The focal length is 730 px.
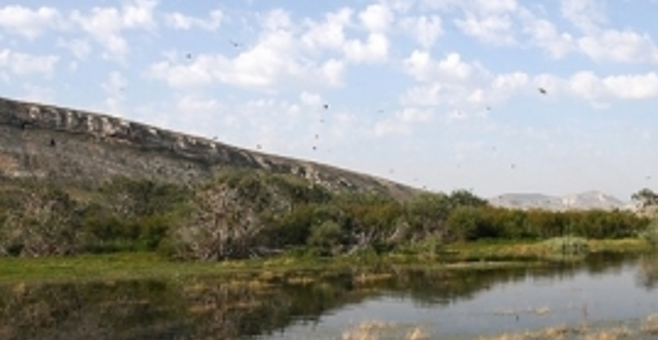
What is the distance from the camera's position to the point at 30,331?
34.4 metres

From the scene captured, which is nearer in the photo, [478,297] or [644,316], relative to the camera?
[644,316]

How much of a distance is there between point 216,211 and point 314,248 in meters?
10.1

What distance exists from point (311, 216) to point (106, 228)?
21758 mm

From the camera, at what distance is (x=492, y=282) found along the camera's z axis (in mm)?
47822

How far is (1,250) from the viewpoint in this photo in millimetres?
74181

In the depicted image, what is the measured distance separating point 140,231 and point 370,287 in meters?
41.5

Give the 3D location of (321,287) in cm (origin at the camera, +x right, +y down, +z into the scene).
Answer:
(-17, 757, 4845)

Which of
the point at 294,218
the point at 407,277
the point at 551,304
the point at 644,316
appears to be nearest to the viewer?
the point at 644,316

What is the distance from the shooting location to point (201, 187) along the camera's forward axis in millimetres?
75230

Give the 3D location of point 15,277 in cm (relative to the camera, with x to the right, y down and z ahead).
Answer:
(-2131, 751, 5739)

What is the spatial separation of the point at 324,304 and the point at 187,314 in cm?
681

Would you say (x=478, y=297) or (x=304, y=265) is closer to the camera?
(x=478, y=297)

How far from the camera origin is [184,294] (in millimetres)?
46433

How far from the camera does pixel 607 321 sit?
94.5 feet

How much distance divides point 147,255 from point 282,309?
37.6m

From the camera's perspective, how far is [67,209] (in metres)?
77.4

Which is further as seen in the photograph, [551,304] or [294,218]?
[294,218]

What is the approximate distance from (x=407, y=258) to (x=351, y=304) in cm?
2998

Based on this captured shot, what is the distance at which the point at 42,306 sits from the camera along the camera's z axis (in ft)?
137

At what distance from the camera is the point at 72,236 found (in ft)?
247

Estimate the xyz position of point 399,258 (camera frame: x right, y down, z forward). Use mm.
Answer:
(6934, 8255, 68666)

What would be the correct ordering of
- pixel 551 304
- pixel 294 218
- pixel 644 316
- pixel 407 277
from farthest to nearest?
pixel 294 218
pixel 407 277
pixel 551 304
pixel 644 316
